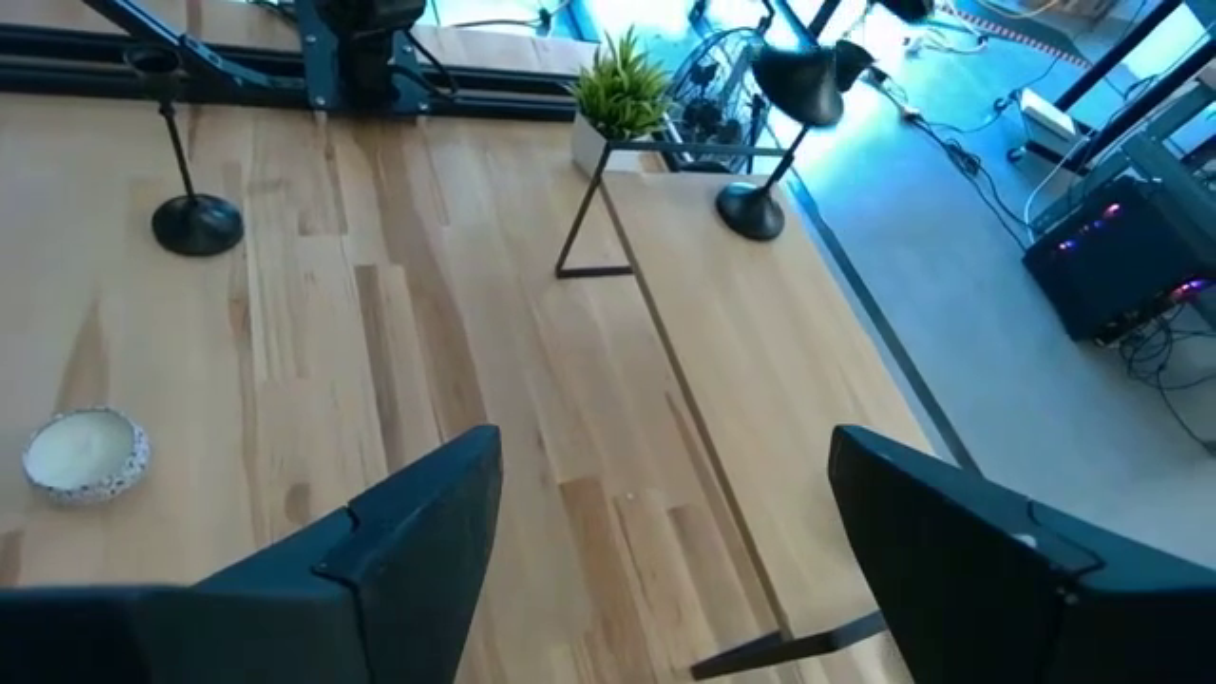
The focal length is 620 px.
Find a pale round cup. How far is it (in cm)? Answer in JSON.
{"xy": [86, 453], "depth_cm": 40.1}
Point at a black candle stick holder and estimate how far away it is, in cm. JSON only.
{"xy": [196, 219], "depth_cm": 52.9}
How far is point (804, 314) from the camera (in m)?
0.532
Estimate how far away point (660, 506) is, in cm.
55.1
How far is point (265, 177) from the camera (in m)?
0.602
